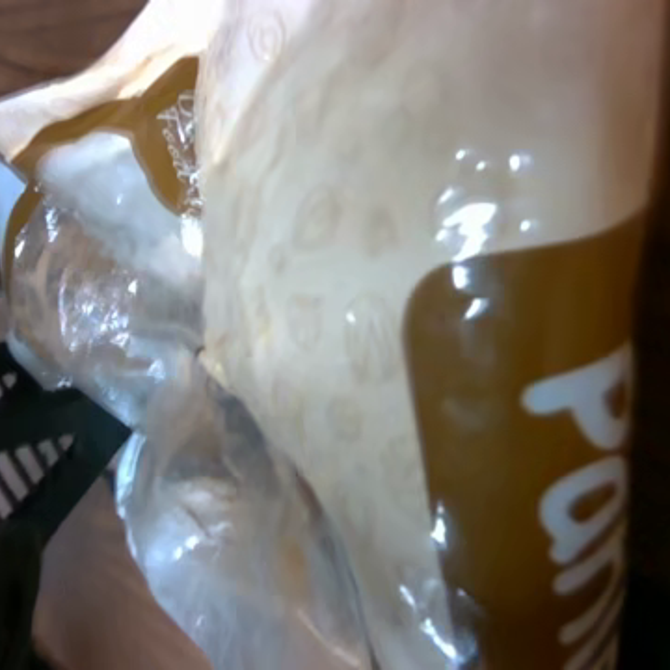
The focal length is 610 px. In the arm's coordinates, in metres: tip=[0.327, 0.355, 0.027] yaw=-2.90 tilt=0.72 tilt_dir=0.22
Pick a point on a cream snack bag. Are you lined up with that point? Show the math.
Cream snack bag: pixel (427, 138)
Going straight down, the gripper lands at: (408, 455)
Error right in the picture ≈ 0.018 m
Error up in the picture ≈ 0.065 m
Picture right, in the arm's axes = (cos(yaw), sin(yaw)) = (cos(-2.90), sin(-2.90)) = (-0.971, -0.239)
Picture up, in the arm's axes = (-sin(yaw), cos(yaw)) = (0.239, -0.971)
Move = error right × picture right + error up × picture up = 0.018 × (-0.971, -0.239) + 0.065 × (0.239, -0.971) = (-0.002, -0.067) m
New position = tip + move = (0.327, 0.355) + (-0.002, -0.067) = (0.325, 0.288) m
Length of the move = √((-0.002)² + (-0.067)²) = 0.067 m
Lined up (within 0.02 m)? 0.067 ≥ 0.02, so no
